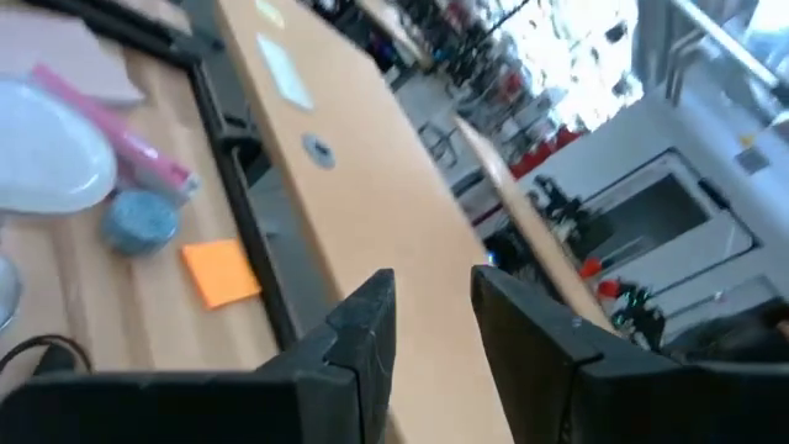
Query: Along the approach axis, how far is the white plate at column 44, row 141 ahead of the jaws?
Result: 222 millimetres
Query: Left or right of the claw is the white plate at column 44, row 141?
Result: left
Query: Gripper-frame vertical error to the white plate at column 44, row 141?
Result: up by 5 millimetres
